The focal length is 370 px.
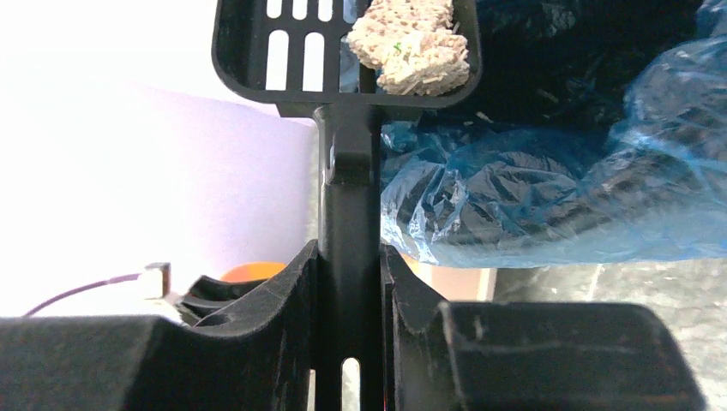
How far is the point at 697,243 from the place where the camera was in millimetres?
92

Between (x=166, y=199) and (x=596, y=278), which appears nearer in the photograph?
(x=596, y=278)

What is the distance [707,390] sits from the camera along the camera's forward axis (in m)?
0.278

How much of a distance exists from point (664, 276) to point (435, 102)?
0.972ft

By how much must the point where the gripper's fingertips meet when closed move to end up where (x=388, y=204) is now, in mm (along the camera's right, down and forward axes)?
(14, -18, 28)

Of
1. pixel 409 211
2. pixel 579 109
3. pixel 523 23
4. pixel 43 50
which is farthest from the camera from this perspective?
pixel 43 50

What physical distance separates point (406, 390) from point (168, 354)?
0.129 feet

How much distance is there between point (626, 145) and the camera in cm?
9.5

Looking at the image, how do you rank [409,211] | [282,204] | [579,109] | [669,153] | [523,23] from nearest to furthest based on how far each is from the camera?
[669,153] → [409,211] → [523,23] → [579,109] → [282,204]

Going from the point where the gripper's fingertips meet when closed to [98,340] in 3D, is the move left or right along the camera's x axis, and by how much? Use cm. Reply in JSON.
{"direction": "left", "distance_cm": 1.9}

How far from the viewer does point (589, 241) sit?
10.4 cm

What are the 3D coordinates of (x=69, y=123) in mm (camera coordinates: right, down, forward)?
(-593, -158, 726)

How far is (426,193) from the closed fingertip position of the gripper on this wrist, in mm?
38

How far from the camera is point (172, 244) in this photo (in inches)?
31.85

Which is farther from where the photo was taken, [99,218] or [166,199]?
[166,199]

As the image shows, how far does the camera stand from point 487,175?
13.4cm

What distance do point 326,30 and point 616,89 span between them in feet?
0.908

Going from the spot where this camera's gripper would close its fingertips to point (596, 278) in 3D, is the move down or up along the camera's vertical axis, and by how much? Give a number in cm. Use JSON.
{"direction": "down", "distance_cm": 5.3}

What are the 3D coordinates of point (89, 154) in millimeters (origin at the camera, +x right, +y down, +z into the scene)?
(-564, -99, 740)

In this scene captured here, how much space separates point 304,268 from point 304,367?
2.9 cm

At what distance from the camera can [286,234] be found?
95.2 centimetres

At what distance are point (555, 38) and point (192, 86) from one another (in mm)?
755

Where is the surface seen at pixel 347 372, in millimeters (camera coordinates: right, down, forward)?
(-7, 53, 115)

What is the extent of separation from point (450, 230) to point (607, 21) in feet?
0.826

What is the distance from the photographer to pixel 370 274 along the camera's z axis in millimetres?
121

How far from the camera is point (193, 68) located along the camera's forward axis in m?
0.717

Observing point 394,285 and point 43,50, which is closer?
point 394,285
